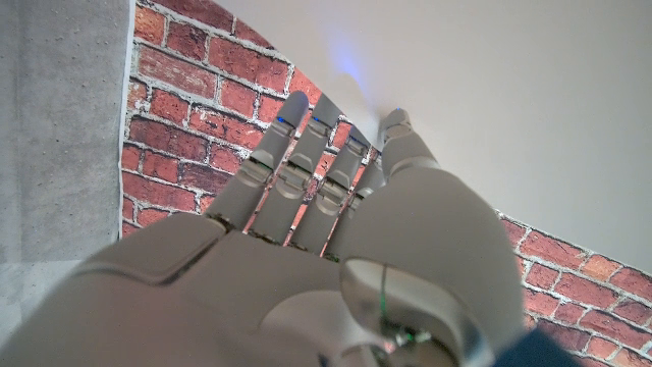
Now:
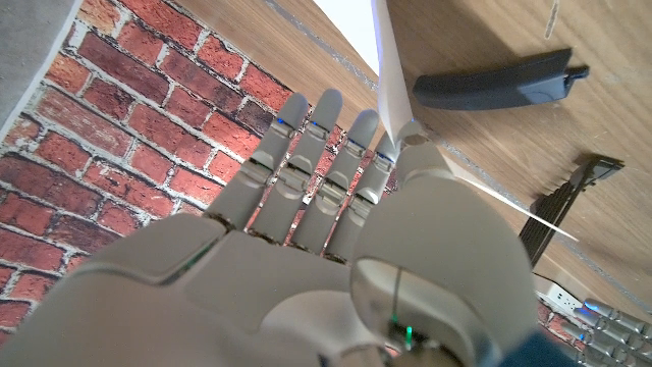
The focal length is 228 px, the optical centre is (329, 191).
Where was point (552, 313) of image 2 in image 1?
out of view
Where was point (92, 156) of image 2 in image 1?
[190, 103]
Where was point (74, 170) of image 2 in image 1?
[181, 121]
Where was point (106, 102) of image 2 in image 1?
[185, 45]
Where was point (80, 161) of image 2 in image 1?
[183, 111]
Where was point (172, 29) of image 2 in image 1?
out of view
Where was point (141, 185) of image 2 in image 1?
[234, 122]
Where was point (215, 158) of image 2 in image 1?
[293, 77]
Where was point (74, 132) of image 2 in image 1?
[171, 83]
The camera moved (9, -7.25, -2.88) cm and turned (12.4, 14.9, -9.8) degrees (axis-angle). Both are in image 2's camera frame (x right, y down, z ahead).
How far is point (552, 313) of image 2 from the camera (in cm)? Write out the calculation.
Match in image 1: out of view, so can't triangulate
Estimated depth ≈ 76.9 cm
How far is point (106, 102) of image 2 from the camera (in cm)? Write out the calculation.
Match in image 1: (185, 45)
Lens distortion: small, but non-square pixels can throw off triangulation
Estimated depth ≈ 49.3 cm
